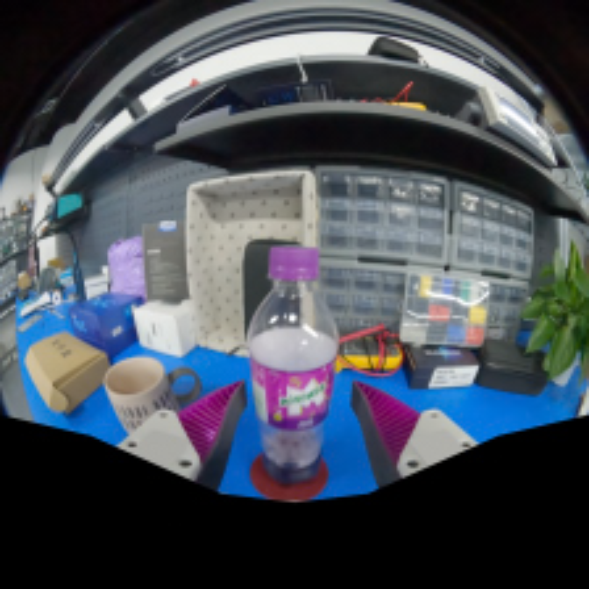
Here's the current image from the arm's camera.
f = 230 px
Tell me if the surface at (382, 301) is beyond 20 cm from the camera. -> Yes.
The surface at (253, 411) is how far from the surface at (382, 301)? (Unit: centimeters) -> ~32.0 cm
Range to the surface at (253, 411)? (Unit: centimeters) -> 30.3 cm.
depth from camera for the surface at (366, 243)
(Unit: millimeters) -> That's 424 mm.
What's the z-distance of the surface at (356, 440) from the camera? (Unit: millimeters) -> It's roughly 247 mm from the lens.
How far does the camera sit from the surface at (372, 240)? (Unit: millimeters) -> The depth is 420 mm.
